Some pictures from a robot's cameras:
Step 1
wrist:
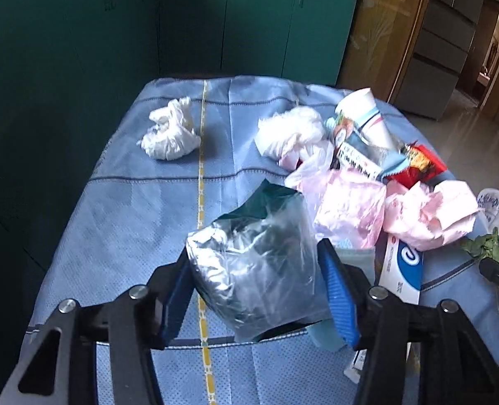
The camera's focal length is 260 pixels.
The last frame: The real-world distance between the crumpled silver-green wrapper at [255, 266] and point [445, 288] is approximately 0.23 m.
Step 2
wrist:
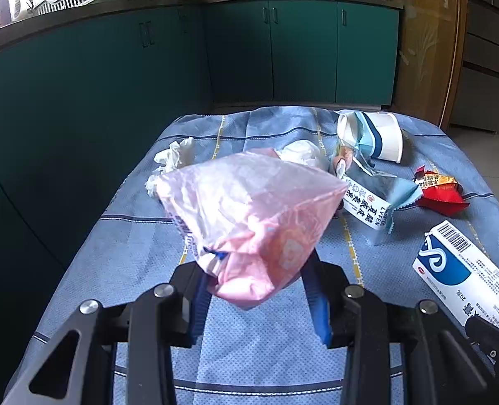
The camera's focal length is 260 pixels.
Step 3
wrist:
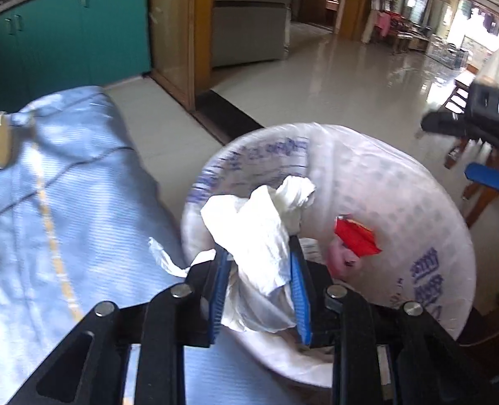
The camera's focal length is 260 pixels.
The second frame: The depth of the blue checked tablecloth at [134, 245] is 0.24 m.
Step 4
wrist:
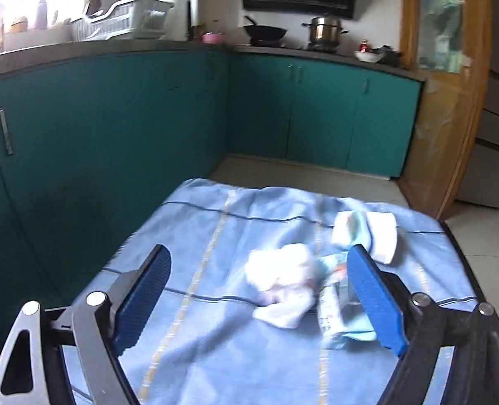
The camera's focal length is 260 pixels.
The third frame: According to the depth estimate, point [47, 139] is 0.22 m from the camera.
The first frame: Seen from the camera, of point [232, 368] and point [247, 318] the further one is point [232, 368].
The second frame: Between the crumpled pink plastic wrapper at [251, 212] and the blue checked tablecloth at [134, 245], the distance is 0.21 m.
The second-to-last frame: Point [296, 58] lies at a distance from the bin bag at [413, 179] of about 2.16 m.
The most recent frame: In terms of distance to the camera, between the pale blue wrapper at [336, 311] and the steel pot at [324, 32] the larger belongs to the steel pot.
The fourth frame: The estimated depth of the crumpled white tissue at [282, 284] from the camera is 0.25 m.
